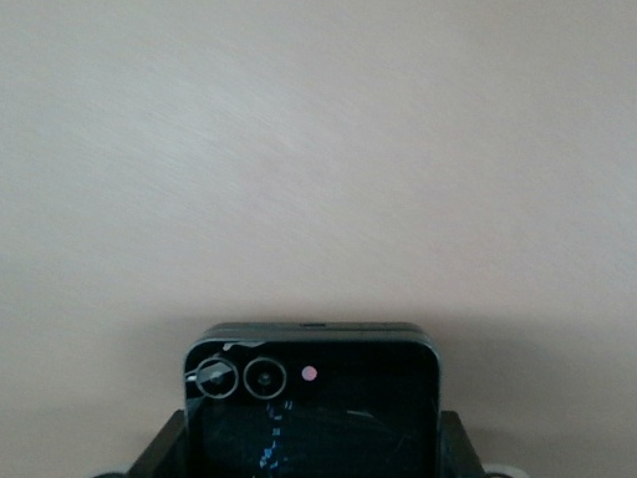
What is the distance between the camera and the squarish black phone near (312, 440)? 13.3 cm, roughly.
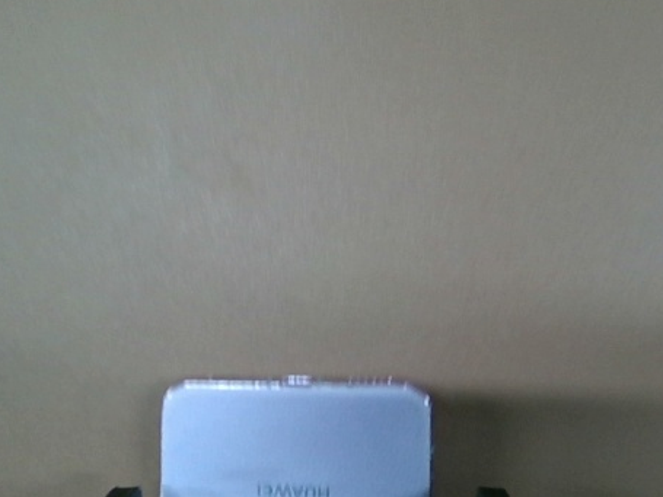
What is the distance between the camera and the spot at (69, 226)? 17.6 cm, roughly.
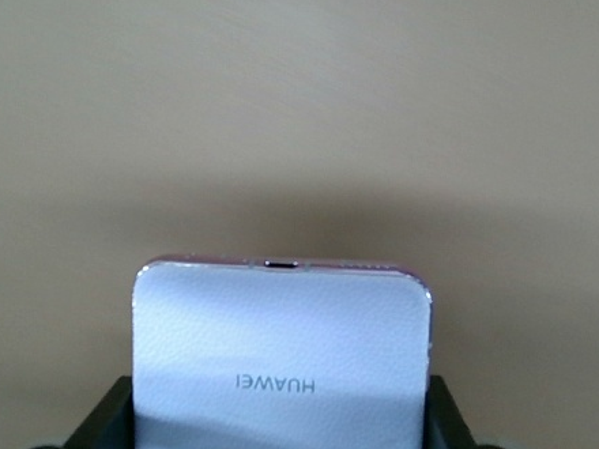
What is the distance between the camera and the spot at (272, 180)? 21.8 cm, roughly.
